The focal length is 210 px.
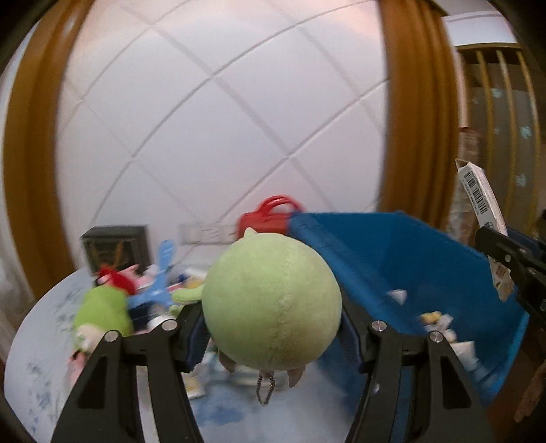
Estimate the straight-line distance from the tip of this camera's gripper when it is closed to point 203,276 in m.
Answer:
0.561

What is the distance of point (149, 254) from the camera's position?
70.1 cm

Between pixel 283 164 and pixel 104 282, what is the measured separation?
2.181 ft

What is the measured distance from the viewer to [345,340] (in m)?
0.081

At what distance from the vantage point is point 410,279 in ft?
1.708

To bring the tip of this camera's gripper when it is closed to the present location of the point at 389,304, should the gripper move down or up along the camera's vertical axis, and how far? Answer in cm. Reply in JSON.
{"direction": "down", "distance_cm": 5.1}

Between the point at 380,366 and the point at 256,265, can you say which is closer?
the point at 380,366

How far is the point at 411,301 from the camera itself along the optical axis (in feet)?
1.640

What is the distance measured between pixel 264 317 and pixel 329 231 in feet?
1.674

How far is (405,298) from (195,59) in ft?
3.405

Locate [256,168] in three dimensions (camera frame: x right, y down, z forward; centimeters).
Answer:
(-5.3, -21.1, 69.4)

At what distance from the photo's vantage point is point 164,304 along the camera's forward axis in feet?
1.351

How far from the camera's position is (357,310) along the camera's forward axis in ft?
0.281

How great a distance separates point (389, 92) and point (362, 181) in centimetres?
42.7

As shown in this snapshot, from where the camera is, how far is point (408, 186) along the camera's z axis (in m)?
0.721

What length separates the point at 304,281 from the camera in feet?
0.254

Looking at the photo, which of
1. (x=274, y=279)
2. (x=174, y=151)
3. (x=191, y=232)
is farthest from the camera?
(x=191, y=232)

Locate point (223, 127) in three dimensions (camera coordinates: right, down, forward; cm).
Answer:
(-16.1, -33.8, 62.1)

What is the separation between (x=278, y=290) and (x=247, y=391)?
0.398 metres

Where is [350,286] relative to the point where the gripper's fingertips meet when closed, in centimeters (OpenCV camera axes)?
(10.4, 4.1, 12.7)

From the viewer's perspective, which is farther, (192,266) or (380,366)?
(192,266)

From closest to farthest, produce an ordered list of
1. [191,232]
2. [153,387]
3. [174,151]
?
1. [153,387]
2. [174,151]
3. [191,232]

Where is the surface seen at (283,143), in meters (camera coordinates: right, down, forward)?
(0.037, -0.297, 0.680)

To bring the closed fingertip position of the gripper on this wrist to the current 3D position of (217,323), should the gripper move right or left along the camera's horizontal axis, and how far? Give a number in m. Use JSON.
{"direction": "left", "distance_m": 0.022}

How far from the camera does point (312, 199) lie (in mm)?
778

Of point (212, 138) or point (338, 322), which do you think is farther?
point (212, 138)

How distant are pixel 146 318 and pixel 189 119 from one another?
0.602 meters
